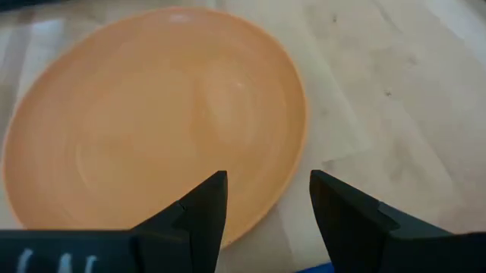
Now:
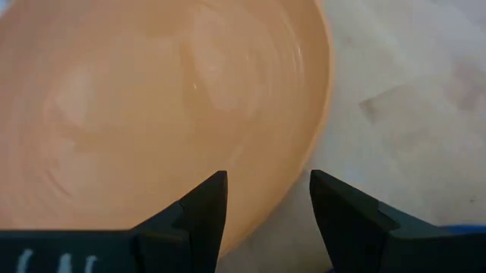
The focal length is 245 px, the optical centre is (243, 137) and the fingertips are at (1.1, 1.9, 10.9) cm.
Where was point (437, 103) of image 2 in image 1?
[377, 172]
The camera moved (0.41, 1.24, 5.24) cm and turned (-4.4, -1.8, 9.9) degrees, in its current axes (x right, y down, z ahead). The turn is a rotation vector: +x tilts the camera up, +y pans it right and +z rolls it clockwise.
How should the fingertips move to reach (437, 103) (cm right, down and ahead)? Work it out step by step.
Match in image 1: (377, 172)
Lens distortion: small
With the camera's turn undone = (377, 172) rotated by (4.4, 1.8, -9.9) degrees = (389, 129)
Disparity in x = 389 - 437 = -48 px
Pixels from centre = 389 - 243 = 146 px
Depth = (focal length · move right - pixels from centre · move ahead) / disparity = (245 · 0.41 - 146 · 5.24) / (-48) = (100.45 - 765.04) / (-48) = -664.59 / (-48) = 13.8 cm
Right of the camera = (x - centre x) · depth / focal length = (437 - 243) · 13.8 / 245 = 10.9 cm
Down from the camera = (y - centre y) · depth / focal length = (103 - 137) · 13.8 / 245 = -1.9 cm
Offset = (right, down, depth) - fingertips = (10.9, -1.9, 13.8) - (1.1, 1.9, 10.9) = (9.8, -3.8, 2.9) cm
Is that point where the fingertips would close? no
